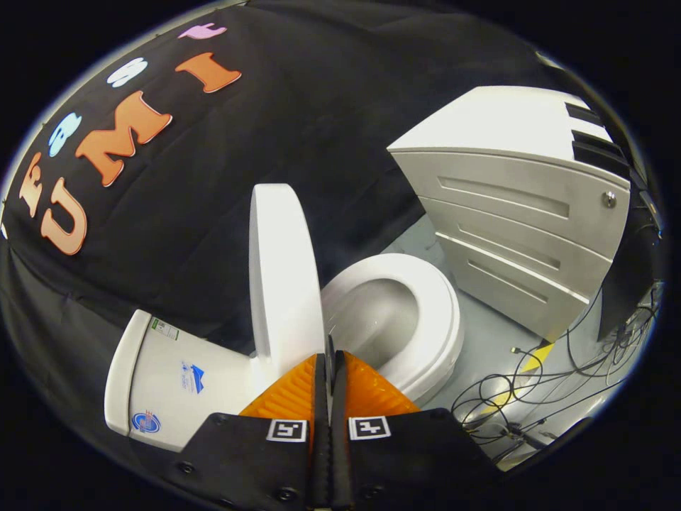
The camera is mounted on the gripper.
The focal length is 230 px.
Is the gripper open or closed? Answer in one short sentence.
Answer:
The gripper is closed.
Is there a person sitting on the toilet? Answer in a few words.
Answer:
No, nobody is there.
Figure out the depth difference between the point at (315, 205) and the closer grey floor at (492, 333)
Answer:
17.9 inches.
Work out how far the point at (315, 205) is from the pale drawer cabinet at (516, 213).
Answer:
31.3 inches.
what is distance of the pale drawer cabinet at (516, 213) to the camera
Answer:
9.3 inches.
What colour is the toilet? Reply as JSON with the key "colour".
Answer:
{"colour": "white"}
